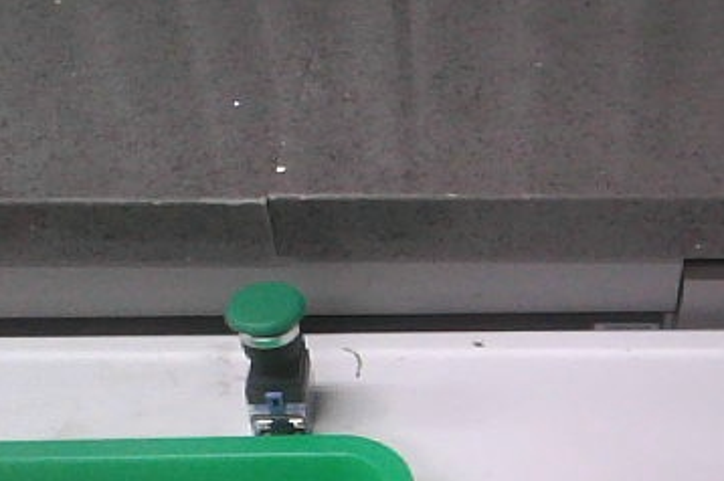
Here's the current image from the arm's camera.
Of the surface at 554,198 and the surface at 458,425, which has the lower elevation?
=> The surface at 458,425
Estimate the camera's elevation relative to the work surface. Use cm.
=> 36 centimetres
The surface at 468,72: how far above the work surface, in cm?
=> 9 centimetres
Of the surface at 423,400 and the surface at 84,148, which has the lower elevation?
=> The surface at 423,400
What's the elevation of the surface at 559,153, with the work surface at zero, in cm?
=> 9 centimetres
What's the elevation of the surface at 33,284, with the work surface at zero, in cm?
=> 3 centimetres
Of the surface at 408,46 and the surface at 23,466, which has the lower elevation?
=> The surface at 23,466
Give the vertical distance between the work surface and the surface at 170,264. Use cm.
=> 5 centimetres
